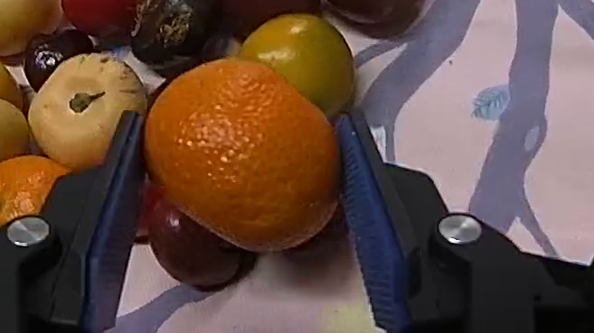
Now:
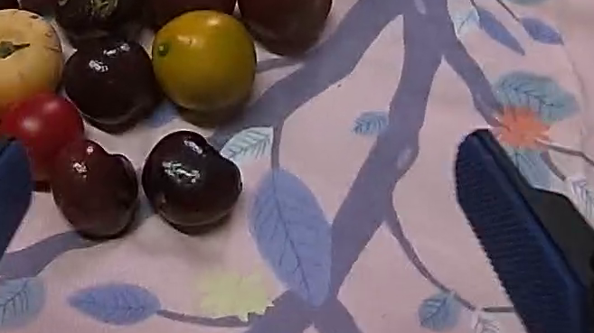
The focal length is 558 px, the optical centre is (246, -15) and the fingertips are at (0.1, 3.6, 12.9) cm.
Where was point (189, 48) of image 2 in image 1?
[274, 64]
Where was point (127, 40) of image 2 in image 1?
[213, 57]
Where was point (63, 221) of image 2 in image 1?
[170, 278]
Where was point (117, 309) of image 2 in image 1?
out of view
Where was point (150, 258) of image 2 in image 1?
[267, 304]
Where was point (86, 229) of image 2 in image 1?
[194, 283]
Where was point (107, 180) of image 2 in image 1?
[207, 229]
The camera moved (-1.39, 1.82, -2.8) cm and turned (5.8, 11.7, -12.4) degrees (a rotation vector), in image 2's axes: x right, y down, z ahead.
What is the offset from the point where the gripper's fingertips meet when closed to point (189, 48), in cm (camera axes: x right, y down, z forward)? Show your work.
In image 1: (274, 64)
Lens distortion: small
Without the rotation = (274, 64) rotated by (-5.8, -11.7, 12.4) degrees = (135, 116)
Parallax in y = 116 - 48 = 68 px
Pixels from centre = 116 - (-15) = 131 px
Depth = (focal length * move down - pixels from centre * move ahead) / parallax = (558 * 1.82 - 131 * (-2.8)) / 68 = (1015.56 - (-366.8)) / 68 = 1382.36 / 68 = 20.3 cm
Right of the camera = (x - centre x) * depth / focal length = (189 - 246) * 20.3 / 558 = -2.1 cm
Down from the camera = (y - centre y) * depth / focal length = (48 - (-15)) * 20.3 / 558 = 2.3 cm
From the fingertips = (right, down, depth) - fingertips = (-2.1, 2.3, 20.3) - (0.1, 3.6, 12.9) = (-2.2, -1.3, 7.4) cm
Between the fingers? no
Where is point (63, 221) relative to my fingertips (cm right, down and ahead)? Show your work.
In image 1: (170, 278)
Lens distortion: large, but it has little effect on this depth
Without the rotation = (170, 278) rotated by (-5.8, -11.7, 12.4) degrees = (-37, 337)
Parallax in y = 337 - 221 = 116 px
Pixels from centre = 337 - (-15) = 352 px
Depth = (focal length * move down - pixels from centre * move ahead) / parallax = (558 * 1.82 - 352 * (-2.8)) / 116 = (1015.56 - (-985.6)) / 116 = 2001.16 / 116 = 17.3 cm
Right of the camera: about -6.3 cm
Down from the camera: about 8.2 cm
From the fingertips = (right, down, depth) - fingertips = (-6.3, 8.2, 17.3) - (0.1, 3.6, 12.9) = (-6.4, 4.6, 4.4) cm
Between the fingers? no
